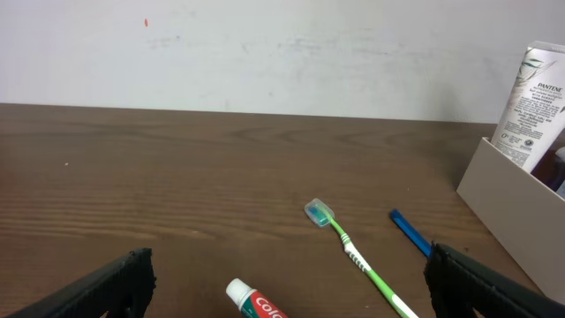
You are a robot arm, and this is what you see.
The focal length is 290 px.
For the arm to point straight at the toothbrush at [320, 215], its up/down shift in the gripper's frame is 14.0 centimeters down.
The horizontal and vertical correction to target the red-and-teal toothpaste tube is 2.7 centimeters to the left and 13.6 centimeters down.
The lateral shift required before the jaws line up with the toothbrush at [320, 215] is 4.4 centimeters to the right.
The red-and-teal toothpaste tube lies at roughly 23.3 centimeters from the camera.
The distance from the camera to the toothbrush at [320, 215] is 34.6 centimeters.
